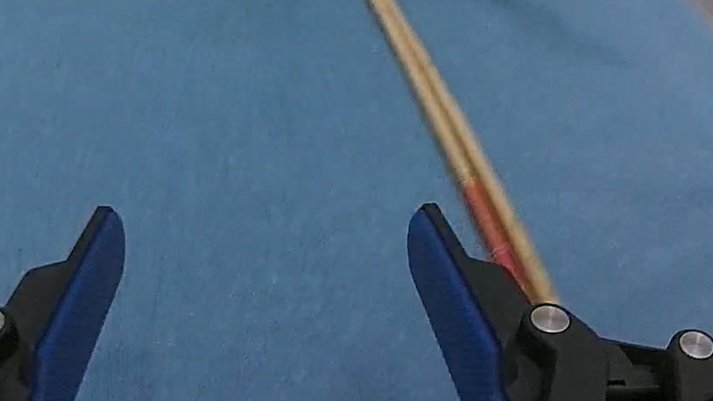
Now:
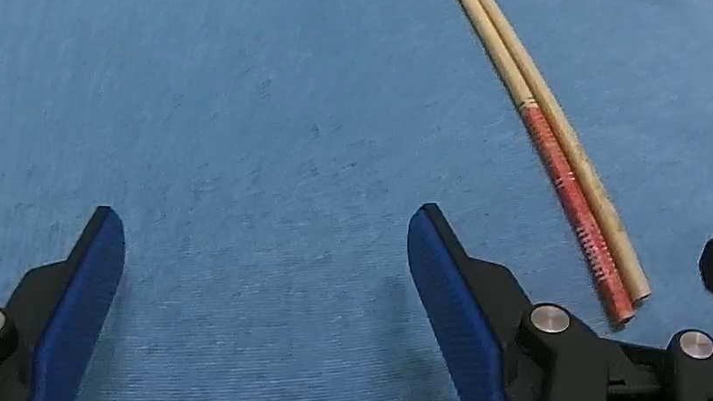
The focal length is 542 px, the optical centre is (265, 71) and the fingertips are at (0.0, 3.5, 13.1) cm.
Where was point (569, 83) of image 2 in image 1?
[514, 155]
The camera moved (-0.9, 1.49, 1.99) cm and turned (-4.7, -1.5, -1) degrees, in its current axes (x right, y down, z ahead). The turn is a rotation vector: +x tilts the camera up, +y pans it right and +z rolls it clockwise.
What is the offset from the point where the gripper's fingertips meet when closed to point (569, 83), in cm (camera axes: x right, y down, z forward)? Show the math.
In image 1: (514, 155)
Lens distortion: too large to triangulate
Depth by eye ≈ 18.3 cm
Right of the camera ≈ 11.6 cm
Down from the camera ≈ 0.4 cm
Offset = (right, down, depth) - fingertips = (11.6, 0.4, 18.3) - (0.0, 3.5, 13.1) = (11.6, -3.1, 5.2) cm
Between the fingers? no
